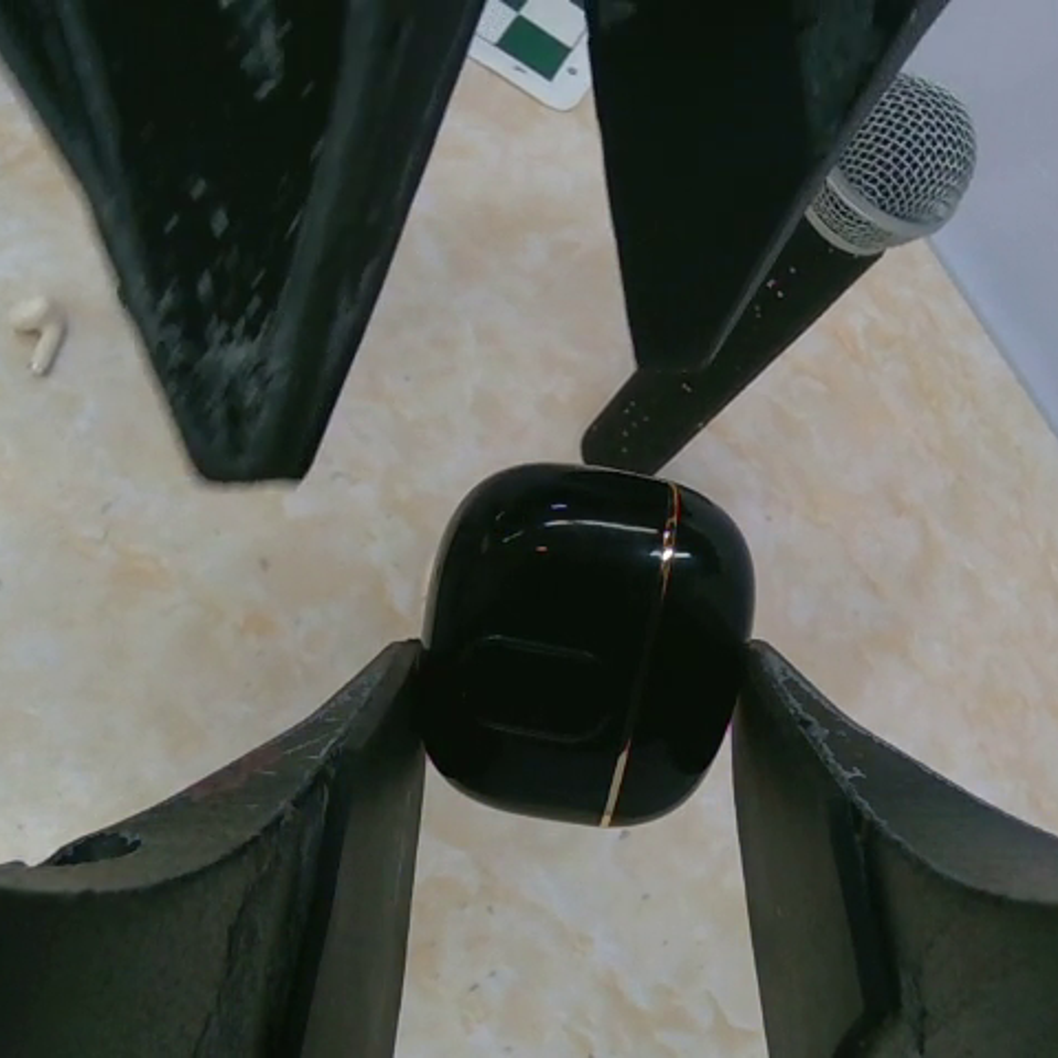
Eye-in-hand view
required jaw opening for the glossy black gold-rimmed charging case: 4.2 centimeters
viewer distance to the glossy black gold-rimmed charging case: 12.2 centimeters
